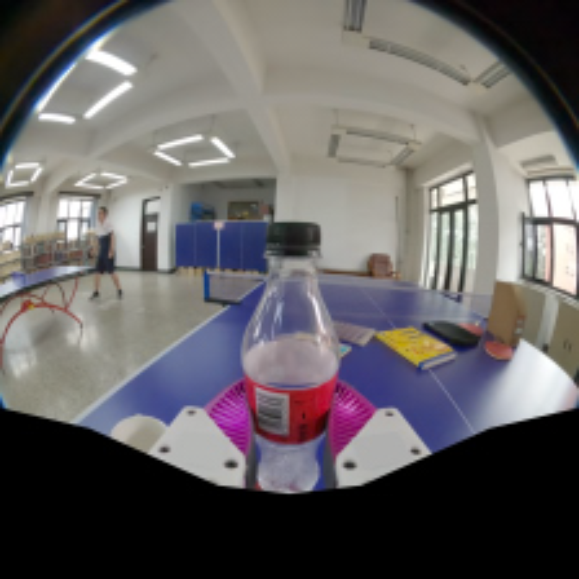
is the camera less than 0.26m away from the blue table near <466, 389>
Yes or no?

no

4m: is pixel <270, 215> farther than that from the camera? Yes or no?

yes

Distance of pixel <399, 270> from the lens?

about 6.12m

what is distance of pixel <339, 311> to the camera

about 1.08m

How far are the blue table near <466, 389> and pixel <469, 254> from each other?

about 4.51m

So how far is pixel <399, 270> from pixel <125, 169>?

about 8.35m

